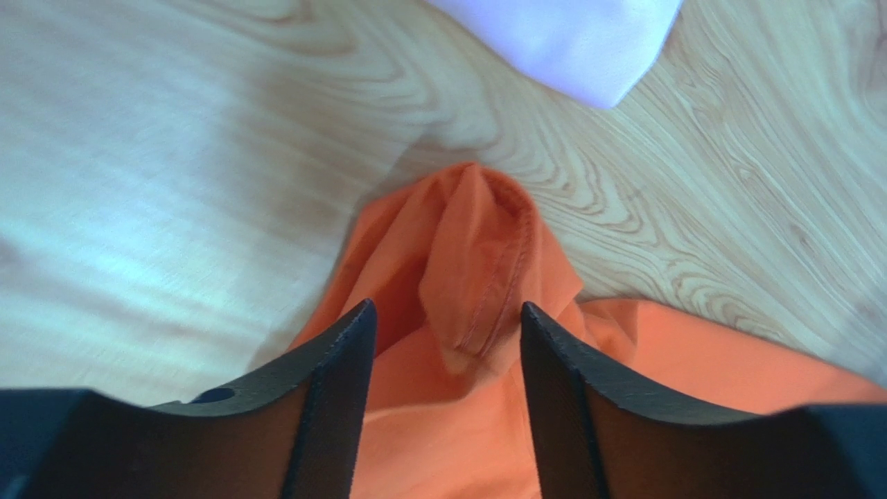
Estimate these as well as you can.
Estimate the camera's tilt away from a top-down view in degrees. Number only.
29
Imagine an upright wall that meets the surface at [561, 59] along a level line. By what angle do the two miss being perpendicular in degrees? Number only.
30
